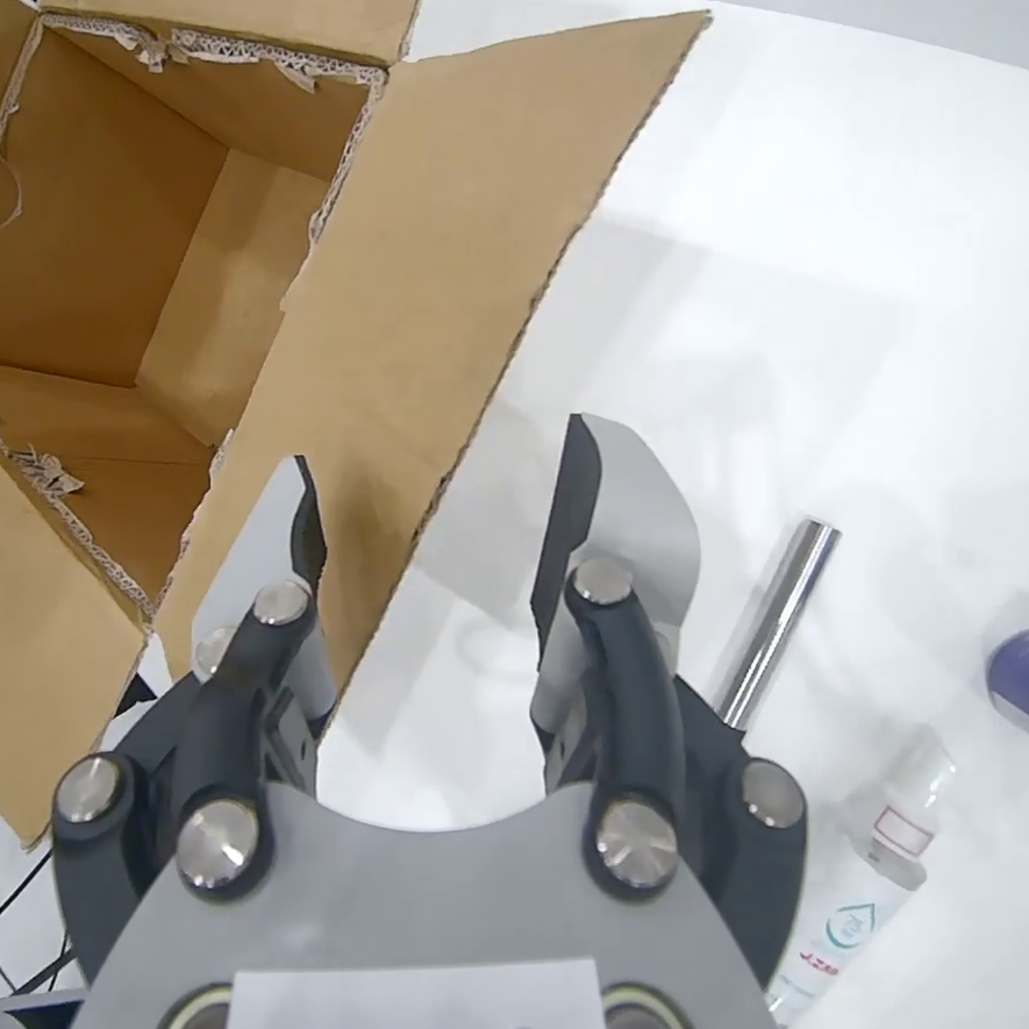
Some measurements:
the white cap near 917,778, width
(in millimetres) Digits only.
22
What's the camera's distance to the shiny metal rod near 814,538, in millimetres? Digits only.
249
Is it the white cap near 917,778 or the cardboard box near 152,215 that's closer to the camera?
white cap
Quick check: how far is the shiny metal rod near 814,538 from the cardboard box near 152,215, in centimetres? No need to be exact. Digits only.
50
